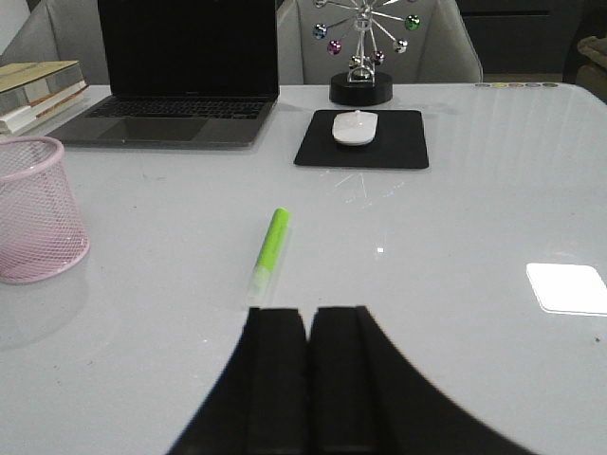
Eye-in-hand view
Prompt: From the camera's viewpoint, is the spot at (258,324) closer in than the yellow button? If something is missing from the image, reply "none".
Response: none

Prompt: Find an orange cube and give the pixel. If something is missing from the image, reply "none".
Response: none

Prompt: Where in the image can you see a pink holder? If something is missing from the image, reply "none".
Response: (32,211)

